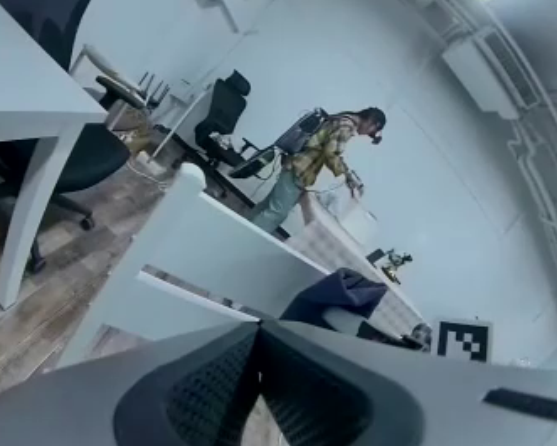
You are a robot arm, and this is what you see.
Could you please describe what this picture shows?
A tilted wide-angle view of a pale-walled room shows a person standing and leaning over a bed-like piece of furniture, with desks and office chairs nearby and dark gripper fingers at the bottom edge.
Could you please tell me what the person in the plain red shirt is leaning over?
The shirt is plaid and yellowish, not plain red; they're leaning over a bed-like piece of furniture.
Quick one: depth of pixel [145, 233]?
23.3 cm
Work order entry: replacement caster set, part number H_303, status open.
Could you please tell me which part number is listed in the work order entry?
The part number listed is H_303.
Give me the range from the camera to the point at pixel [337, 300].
28.9 cm
